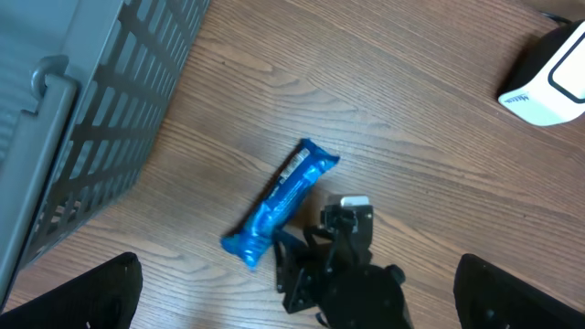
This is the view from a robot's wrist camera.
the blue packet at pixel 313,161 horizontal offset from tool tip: 2.6 centimeters to the right
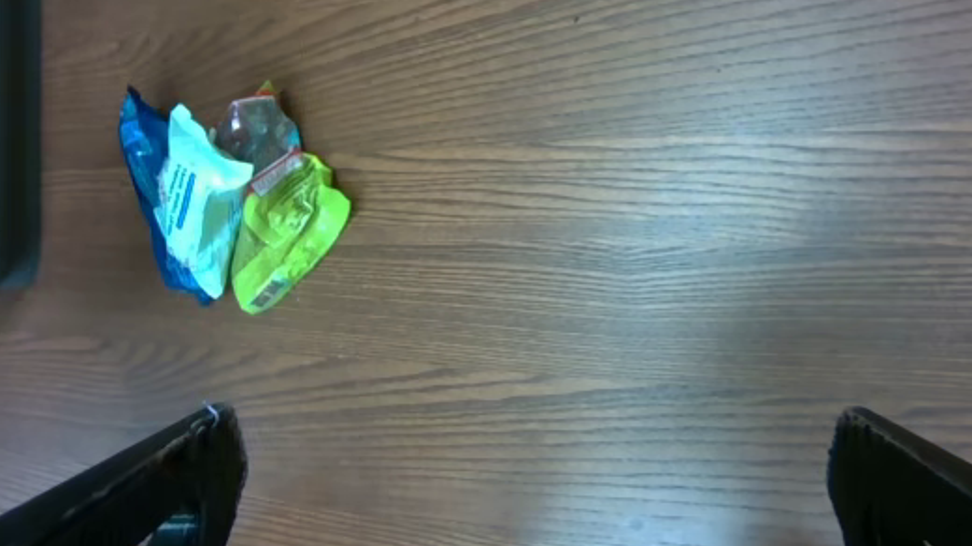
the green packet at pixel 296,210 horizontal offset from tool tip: 18.2 centimeters to the left
